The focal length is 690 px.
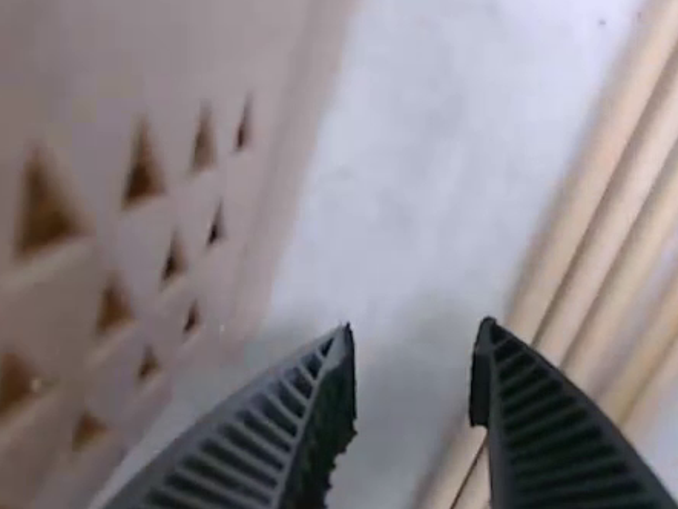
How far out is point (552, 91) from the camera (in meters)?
0.126

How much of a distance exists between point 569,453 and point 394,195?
62mm

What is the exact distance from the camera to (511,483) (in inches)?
3.59

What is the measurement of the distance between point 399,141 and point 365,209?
0.051 feet

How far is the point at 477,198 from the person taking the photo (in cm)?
13.5

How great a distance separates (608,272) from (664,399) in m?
0.030

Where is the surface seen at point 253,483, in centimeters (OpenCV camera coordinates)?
(-1.1, 3.0, 9.4)

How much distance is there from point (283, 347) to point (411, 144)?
0.173 feet

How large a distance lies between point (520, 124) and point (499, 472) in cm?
6.6

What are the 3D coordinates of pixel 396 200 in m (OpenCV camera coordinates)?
(0.012, -0.011, 0.139)

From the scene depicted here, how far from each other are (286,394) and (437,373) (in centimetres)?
4.7

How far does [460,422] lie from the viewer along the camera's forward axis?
0.493 ft

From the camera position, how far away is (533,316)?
0.138m

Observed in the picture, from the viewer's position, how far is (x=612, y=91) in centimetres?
12.4

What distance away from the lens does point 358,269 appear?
0.474 ft

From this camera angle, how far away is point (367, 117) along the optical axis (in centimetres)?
13.4

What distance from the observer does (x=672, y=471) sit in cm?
14.3

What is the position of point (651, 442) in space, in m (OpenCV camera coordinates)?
(0.065, 0.039, 0.142)
